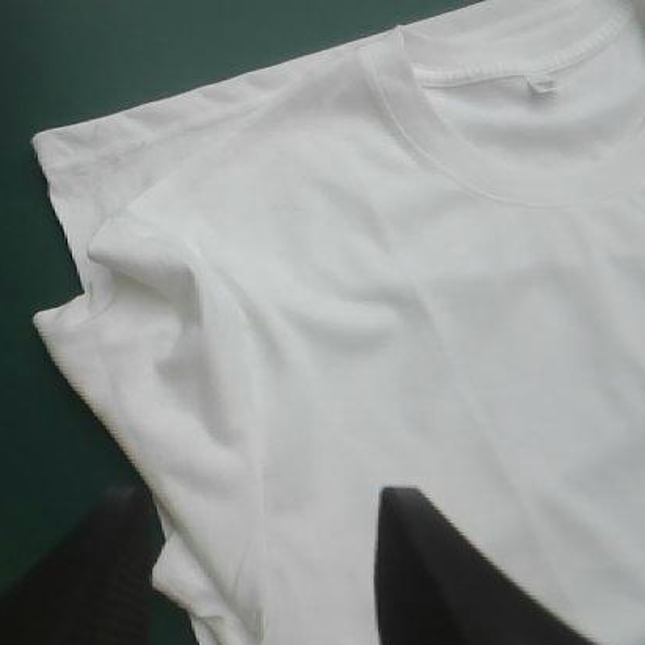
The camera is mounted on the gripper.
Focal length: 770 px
How much further along its pointing direction must the tool tip go to reach the level of the neck label at pixel [535, 88]? Tell me briefly. 328 millimetres.
Homework: given the wrist camera view, must the robot's hand move up or down to point directly at the neck label at pixel [535, 88]? Tell me briefly. Needs to go up.
which way to nudge the arm for the neck label at pixel [535, 88], left or right
Tell me briefly. The neck label at pixel [535, 88]? right.
